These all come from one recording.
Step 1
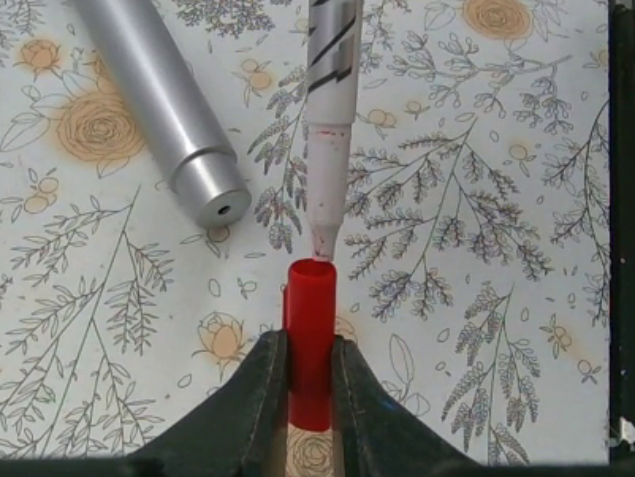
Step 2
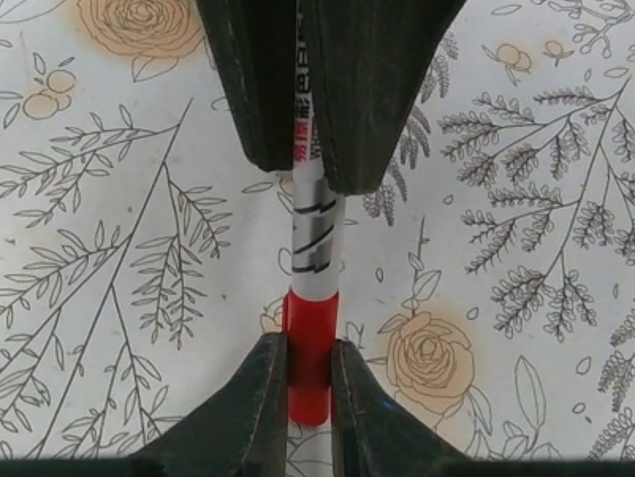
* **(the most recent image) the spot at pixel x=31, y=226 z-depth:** 16.6 cm
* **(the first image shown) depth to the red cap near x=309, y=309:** 13.5 cm
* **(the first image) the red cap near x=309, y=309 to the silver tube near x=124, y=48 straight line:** 18.6 cm
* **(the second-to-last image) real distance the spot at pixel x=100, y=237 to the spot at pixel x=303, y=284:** 14.9 cm
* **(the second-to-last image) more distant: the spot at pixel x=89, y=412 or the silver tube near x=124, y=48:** the silver tube near x=124, y=48
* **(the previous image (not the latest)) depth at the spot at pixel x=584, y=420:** 23.3 cm
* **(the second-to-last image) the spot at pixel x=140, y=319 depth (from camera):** 23.7 cm
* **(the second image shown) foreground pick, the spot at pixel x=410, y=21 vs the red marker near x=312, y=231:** the spot at pixel x=410, y=21
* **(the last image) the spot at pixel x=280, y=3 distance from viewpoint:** 9.4 cm
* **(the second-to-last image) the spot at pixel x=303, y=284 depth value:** 13.3 cm
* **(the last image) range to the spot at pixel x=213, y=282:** 16.9 cm
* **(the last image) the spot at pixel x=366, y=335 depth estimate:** 17.2 cm
